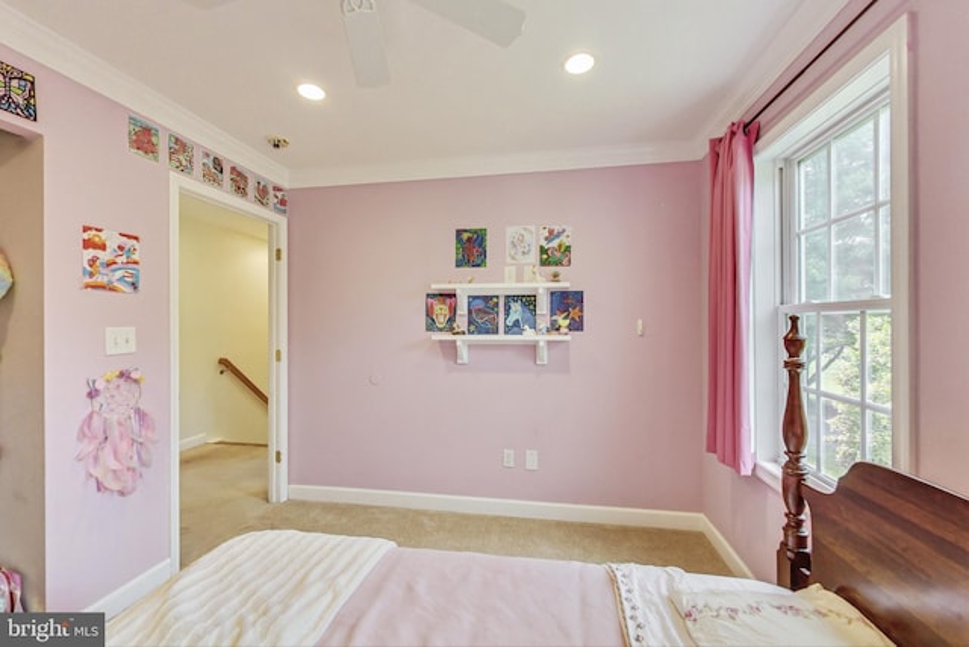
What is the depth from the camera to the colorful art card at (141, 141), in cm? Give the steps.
Edges: (130, 115), (157, 161)
True span parallel to the image plane ≈ 26.6 cm
Apparent span = √((157 − 130)² + (161 − 115)²) = 53 px
Focal length ≈ 380 px
Depth = focal length × true span / apparent span = 380 × 26.6 / 53 = 190.7 cm
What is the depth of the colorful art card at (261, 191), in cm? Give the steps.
Edges: (262, 180), (261, 206)
True span parallel to the image plane ≈ 18.2 cm
Apparent span = √((262 − 261)² + (206 − 180)²) = 26 px
Depth = focal length × true span / apparent span = 380 × 18.2 / 26 = 266.0 cm
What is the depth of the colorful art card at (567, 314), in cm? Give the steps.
Edges: (567, 289), (567, 332)
True span parallel to the image plane ≈ 29.0 cm
Apparent span = 332 − 289 = 43 px
Depth = focal length × true span / apparent span = 380 × 29.0 / 43 = 256.3 cm
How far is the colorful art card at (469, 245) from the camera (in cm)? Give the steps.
Edges: (471, 228), (471, 268)
True span parallel to the image plane ≈ 28.2 cm
Apparent span = 268 − 228 = 40 px
Depth = focal length × true span / apparent span = 380 × 28.2 / 40 = 267.9 cm
